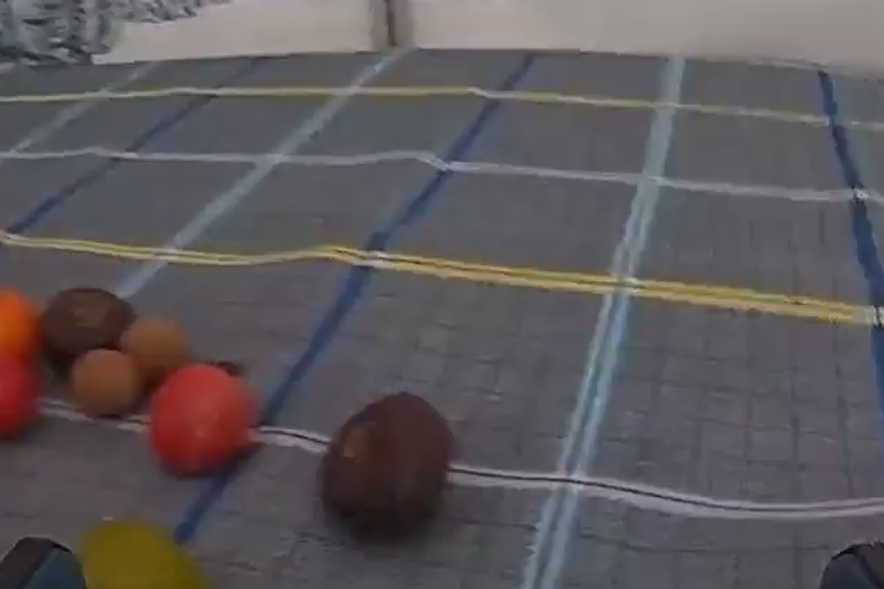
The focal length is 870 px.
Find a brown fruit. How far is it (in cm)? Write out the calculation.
Location: (386, 465)
Endpoints: (359, 531), (417, 396)
Apparent span = sqrt((417 - 359)^2 + (531 - 396)^2) = 147 px
Physical span: about 4.4 cm
Depth = focal length * physical span / apparent span = 870 * 4.4 / 147 = 26.0 cm
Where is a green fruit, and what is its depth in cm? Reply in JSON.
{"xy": [143, 585], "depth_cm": 20.0}
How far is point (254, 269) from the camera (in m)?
0.388
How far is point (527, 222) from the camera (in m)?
0.424
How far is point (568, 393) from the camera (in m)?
0.308
